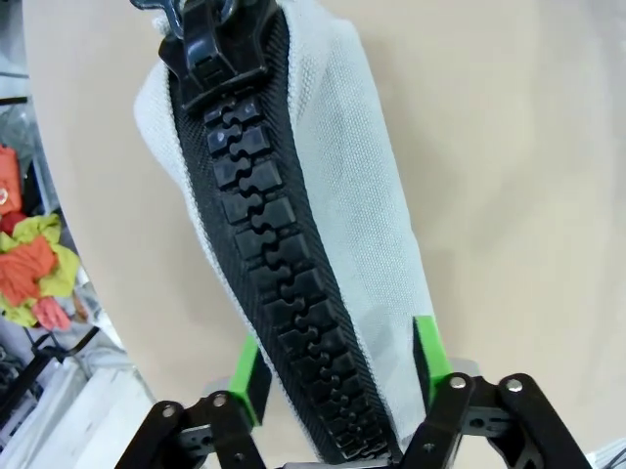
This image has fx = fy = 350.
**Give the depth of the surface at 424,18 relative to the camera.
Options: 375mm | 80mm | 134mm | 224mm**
134mm

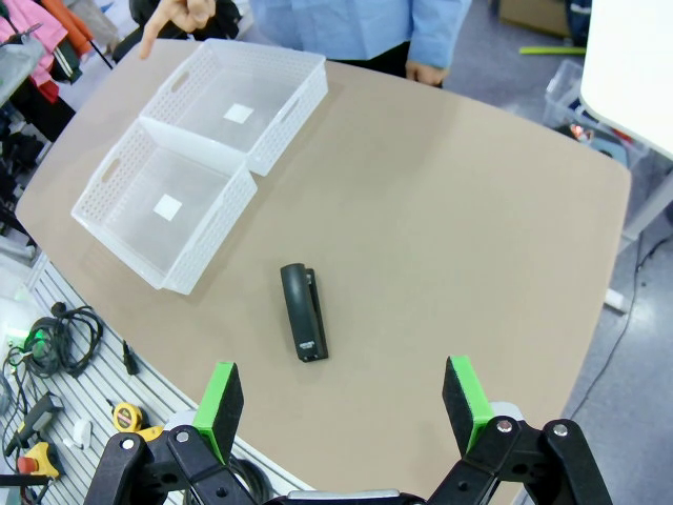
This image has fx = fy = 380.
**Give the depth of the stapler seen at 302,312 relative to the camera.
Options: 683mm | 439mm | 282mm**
439mm

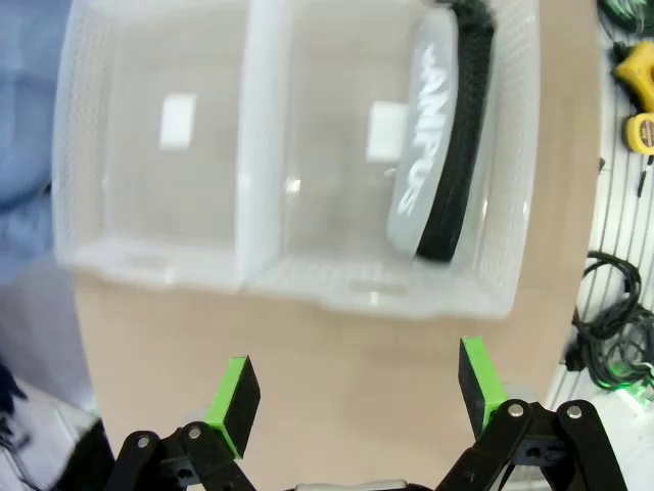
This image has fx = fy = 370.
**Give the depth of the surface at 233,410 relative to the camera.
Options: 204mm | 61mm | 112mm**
112mm

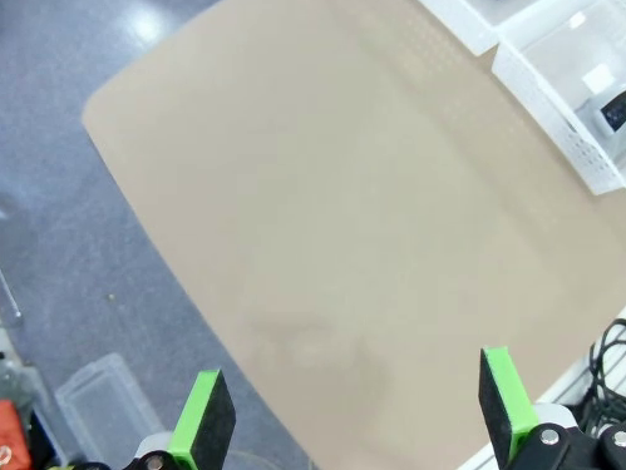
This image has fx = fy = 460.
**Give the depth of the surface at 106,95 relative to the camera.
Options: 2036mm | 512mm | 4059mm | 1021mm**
512mm

